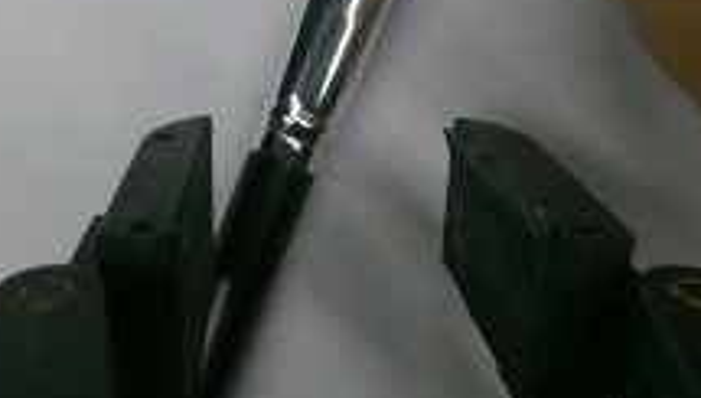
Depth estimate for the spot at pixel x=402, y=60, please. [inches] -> 4.8 inches
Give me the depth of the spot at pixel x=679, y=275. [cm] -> 7.4 centimeters
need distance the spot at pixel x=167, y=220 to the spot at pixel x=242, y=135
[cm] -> 5.4 centimeters
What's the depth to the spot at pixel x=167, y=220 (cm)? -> 7.1 centimeters
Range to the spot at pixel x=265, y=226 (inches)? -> 4.5 inches
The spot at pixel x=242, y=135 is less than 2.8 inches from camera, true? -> no
